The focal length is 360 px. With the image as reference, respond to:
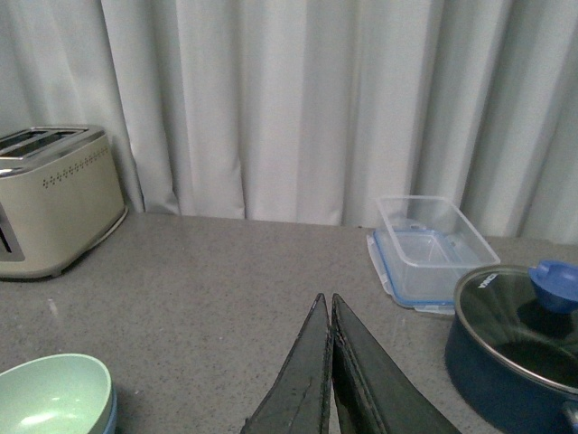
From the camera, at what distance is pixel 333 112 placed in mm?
591

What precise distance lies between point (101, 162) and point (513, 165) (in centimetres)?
70.9

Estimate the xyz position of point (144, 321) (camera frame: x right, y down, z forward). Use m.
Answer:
(-0.192, 0.132, 0.474)

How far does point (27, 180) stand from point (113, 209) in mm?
203

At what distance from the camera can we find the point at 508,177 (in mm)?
607

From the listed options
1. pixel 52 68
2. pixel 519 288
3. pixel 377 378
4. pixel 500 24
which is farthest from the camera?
pixel 52 68

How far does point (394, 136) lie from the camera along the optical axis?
0.60 metres

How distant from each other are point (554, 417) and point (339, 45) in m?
0.52

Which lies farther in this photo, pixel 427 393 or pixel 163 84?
pixel 163 84

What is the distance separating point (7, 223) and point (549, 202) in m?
0.86

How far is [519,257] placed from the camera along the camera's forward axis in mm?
601

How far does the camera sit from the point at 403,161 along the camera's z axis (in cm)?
61.1

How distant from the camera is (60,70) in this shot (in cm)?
62.4

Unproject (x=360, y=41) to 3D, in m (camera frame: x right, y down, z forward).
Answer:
(0.109, -0.276, 0.547)

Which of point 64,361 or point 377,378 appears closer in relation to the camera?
point 377,378

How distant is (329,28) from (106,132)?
17.14 inches

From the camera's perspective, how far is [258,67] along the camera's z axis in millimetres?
574

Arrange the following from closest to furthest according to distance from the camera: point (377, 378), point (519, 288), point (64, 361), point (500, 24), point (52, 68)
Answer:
point (377, 378) → point (64, 361) → point (519, 288) → point (500, 24) → point (52, 68)

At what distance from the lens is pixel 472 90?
550mm

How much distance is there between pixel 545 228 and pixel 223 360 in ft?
1.99

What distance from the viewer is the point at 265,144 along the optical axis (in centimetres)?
63.2

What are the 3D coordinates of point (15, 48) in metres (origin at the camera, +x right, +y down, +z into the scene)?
(-0.473, -0.299, 0.617)

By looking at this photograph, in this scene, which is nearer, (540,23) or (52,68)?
(540,23)
